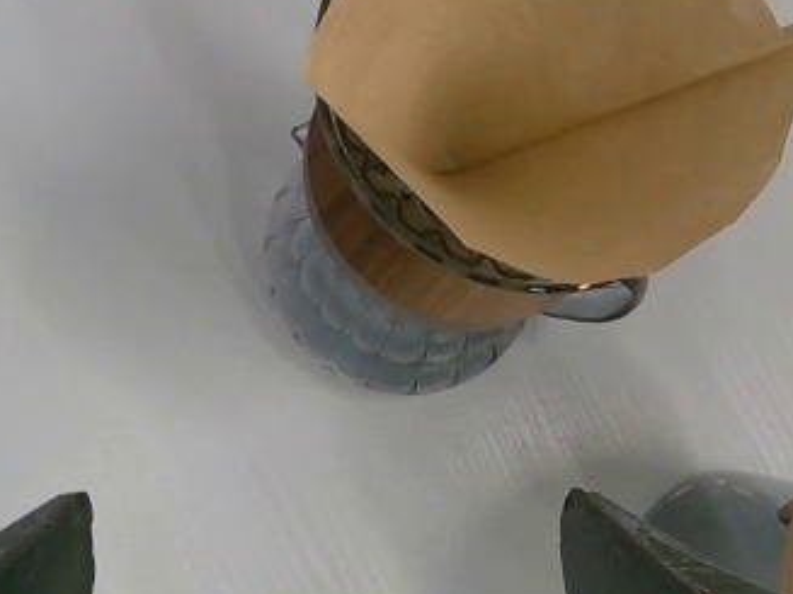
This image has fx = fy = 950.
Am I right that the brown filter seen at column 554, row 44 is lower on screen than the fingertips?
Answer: no
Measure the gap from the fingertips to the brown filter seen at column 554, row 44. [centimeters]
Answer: 16.2 centimetres
